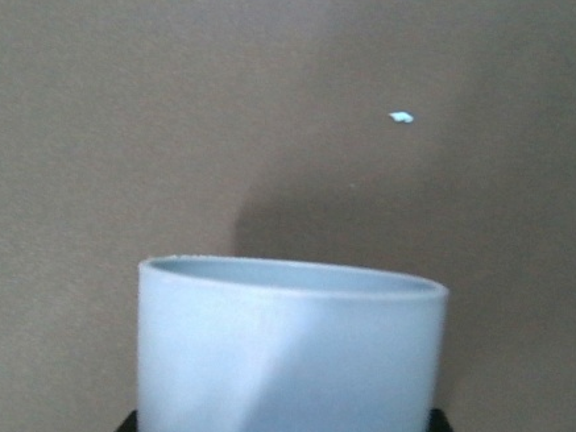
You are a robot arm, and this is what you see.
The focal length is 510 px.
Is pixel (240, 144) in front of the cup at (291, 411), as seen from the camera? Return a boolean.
false
